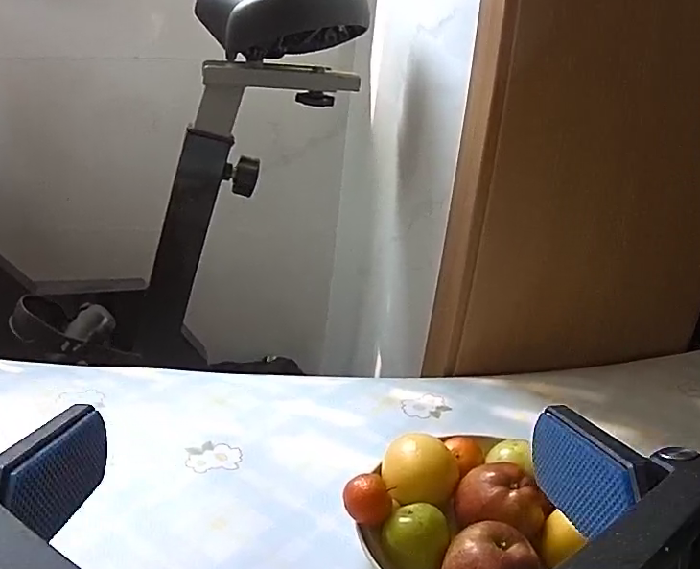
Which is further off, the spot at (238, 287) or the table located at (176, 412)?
spot at (238, 287)
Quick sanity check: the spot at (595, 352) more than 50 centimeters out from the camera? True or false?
True
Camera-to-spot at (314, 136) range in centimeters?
123.7
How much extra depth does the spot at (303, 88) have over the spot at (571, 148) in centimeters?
26.3
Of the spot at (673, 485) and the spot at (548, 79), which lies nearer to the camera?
spot at (673, 485)
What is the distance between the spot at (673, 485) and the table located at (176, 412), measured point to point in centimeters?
56.0
